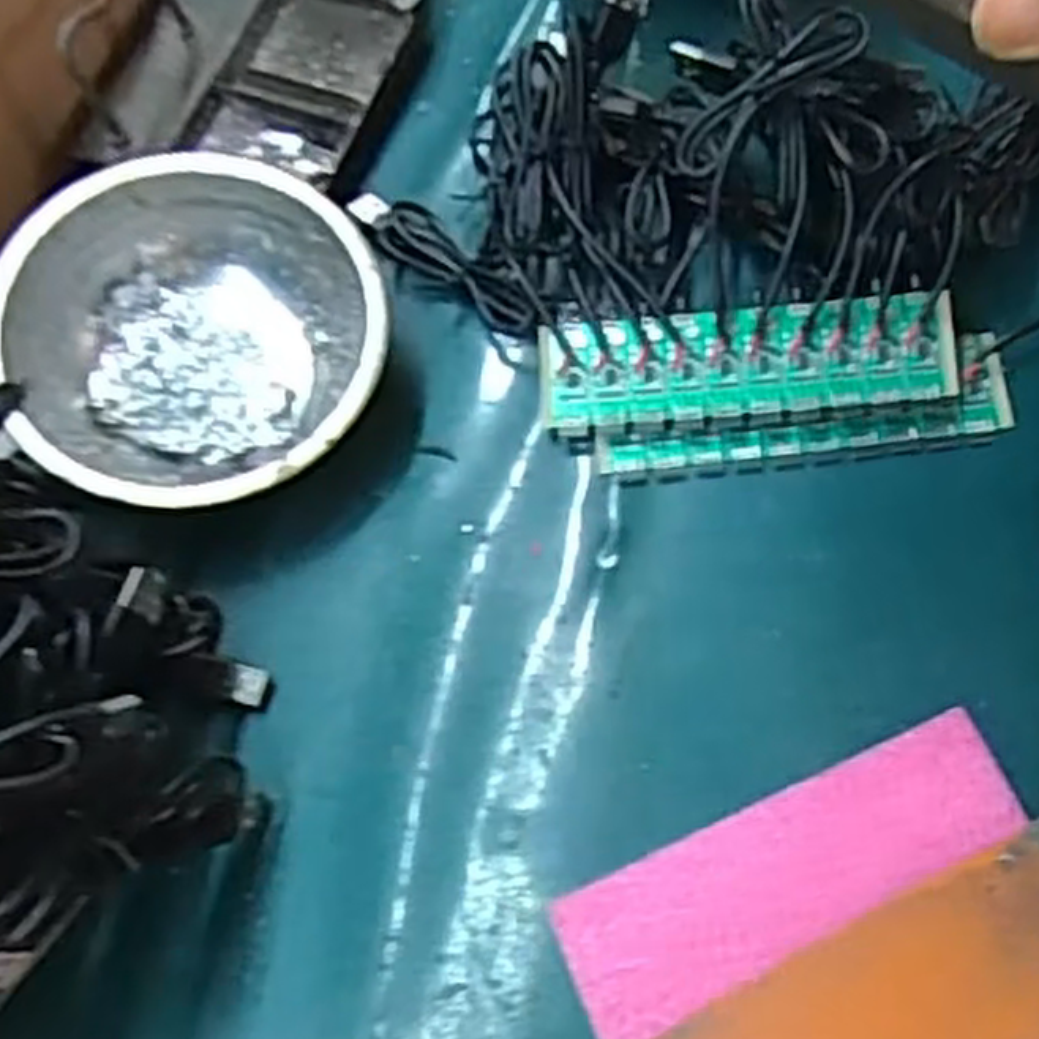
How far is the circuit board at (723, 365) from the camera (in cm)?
43.4
